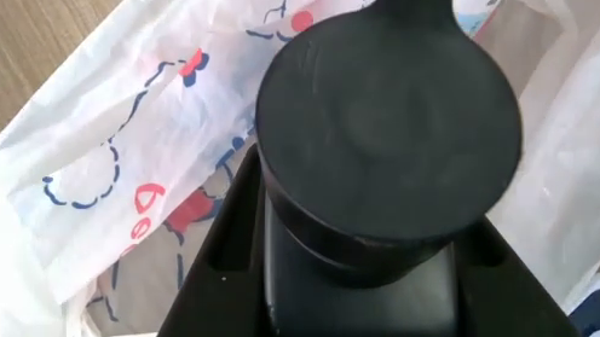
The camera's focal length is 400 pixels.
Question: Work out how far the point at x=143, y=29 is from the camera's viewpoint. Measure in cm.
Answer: 14.9 cm

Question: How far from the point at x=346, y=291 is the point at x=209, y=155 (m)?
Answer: 0.159 m

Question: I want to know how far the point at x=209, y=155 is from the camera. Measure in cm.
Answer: 21.4 cm

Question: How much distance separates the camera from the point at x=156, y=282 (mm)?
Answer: 225 mm

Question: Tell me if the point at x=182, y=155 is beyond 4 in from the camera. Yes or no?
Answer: yes

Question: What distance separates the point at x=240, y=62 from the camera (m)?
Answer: 0.231 m

